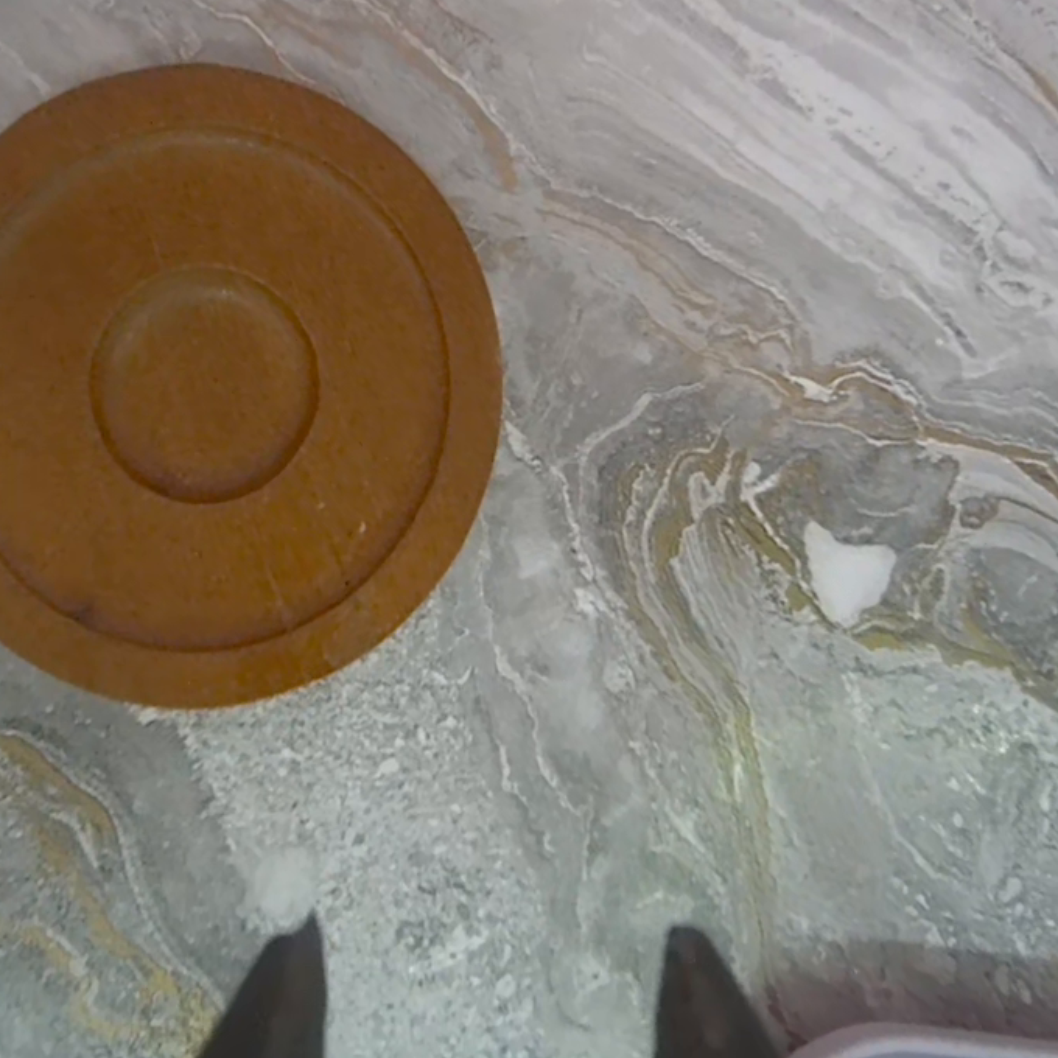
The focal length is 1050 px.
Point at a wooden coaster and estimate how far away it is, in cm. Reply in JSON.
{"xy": [189, 383], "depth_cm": 19.5}
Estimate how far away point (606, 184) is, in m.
0.219
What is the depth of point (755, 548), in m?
0.217
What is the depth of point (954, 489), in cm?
22.6
